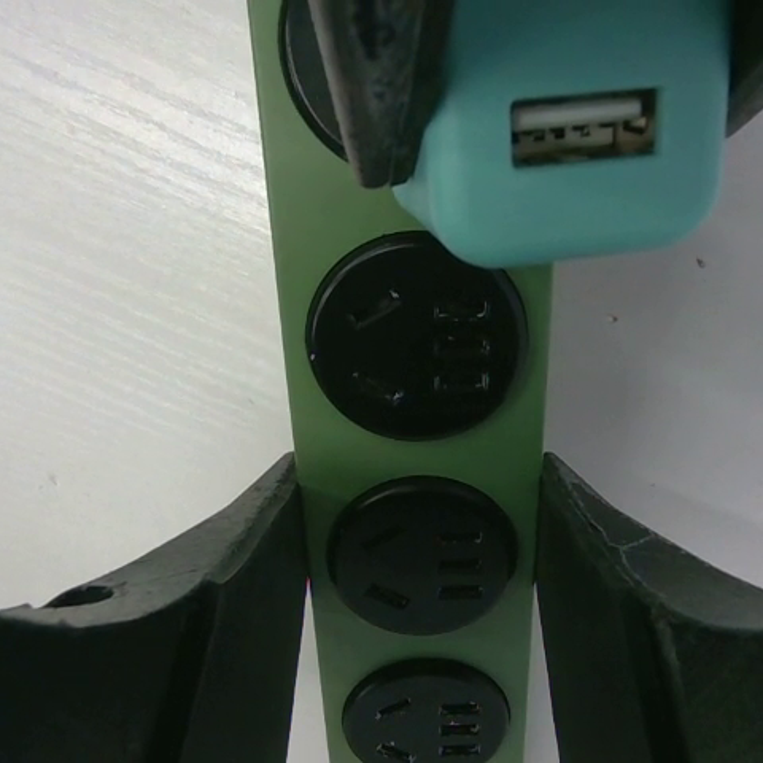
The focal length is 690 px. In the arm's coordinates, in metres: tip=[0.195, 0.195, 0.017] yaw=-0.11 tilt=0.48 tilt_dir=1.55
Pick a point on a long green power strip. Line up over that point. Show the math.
Long green power strip: pixel (331, 215)
Going straight down, the gripper lands at: (421, 461)
Gap right in the picture ~ -0.010 m
Gap up in the picture ~ 0.058 m
Picture right, in the arm's axes = (cos(yaw), sin(yaw)) = (cos(-0.11), sin(-0.11)) = (0.994, -0.110)
Picture up, in the arm's axes = (-sin(yaw), cos(yaw)) = (0.110, 0.994)
Move = gap right * picture right + gap up * picture up = -0.010 * (0.994, -0.110) + 0.058 * (0.110, 0.994) = (-0.004, 0.059) m
New position = tip + move = (0.195, 0.195) + (-0.004, 0.059) = (0.191, 0.254) m
Distance to move = sqrt((-0.004)**2 + 0.059**2) = 0.059 m
Lined up before the move (within 0.02 m)? 0.059 >= 0.02, so no
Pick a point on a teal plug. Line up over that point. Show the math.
Teal plug: pixel (569, 158)
Going straight down, the gripper lands at: (421, 461)
Gap right in the picture ~ 0.016 m
Gap up in the picture ~ 0.069 m
Picture right, in the arm's axes = (cos(yaw), sin(yaw)) = (cos(-0.11), sin(-0.11)) = (0.994, -0.110)
Picture up, in the arm's axes = (-sin(yaw), cos(yaw)) = (0.110, 0.994)
Move = gap right * picture right + gap up * picture up = 0.016 * (0.994, -0.110) + 0.069 * (0.110, 0.994) = (0.023, 0.067) m
New position = tip + move = (0.195, 0.195) + (0.023, 0.067) = (0.218, 0.262) m
Distance to move = sqrt(0.023**2 + 0.067**2) = 0.071 m
Lined up before the move (within 0.02 m)? 0.071 >= 0.02, so no
